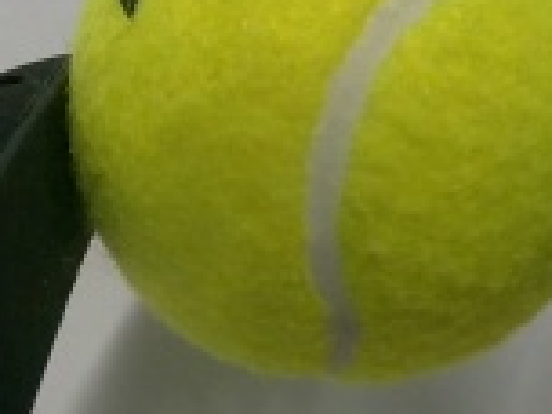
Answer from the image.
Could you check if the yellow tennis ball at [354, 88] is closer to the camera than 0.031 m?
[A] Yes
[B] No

B

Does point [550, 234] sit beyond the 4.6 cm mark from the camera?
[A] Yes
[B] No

A

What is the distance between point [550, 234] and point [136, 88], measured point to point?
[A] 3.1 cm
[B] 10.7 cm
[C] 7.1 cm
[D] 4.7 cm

D

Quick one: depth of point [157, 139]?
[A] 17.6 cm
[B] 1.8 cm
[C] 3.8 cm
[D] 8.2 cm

D

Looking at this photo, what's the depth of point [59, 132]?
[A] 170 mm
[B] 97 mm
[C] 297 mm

B

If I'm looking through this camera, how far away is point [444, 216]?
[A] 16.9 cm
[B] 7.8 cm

B

